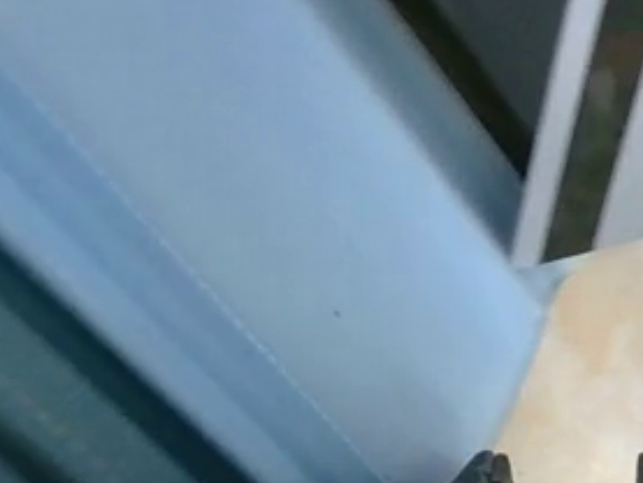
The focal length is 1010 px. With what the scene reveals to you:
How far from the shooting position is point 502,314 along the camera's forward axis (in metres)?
0.17

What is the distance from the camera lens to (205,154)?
0.14m

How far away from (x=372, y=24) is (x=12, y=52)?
5.4 cm

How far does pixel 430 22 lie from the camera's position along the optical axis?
0.17 metres

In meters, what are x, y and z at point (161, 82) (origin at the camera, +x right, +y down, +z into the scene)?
(-0.019, -0.020, 0.140)

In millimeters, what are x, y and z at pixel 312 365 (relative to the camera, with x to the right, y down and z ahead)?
(-1, 17, 144)

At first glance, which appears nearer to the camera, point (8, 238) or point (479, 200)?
point (8, 238)

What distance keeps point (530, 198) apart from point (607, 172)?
15 millimetres

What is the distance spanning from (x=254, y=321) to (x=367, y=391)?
0.02 m

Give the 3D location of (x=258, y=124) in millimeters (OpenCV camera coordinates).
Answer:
(-8, -16, 147)

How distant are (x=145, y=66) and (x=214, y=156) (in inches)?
0.55

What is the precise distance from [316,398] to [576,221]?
59 mm

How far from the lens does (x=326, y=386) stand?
0.475 feet

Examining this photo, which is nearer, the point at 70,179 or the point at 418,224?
the point at 70,179

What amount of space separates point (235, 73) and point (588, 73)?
51 mm

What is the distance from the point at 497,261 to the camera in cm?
16.7

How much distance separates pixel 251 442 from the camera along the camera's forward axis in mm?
136

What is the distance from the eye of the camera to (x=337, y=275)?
150 millimetres

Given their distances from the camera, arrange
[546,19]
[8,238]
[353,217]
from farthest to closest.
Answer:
[546,19], [353,217], [8,238]

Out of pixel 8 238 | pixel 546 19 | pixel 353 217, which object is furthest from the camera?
pixel 546 19

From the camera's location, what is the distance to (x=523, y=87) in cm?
17.5

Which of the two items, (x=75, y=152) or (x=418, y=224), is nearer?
(x=75, y=152)

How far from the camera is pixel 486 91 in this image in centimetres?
17.0
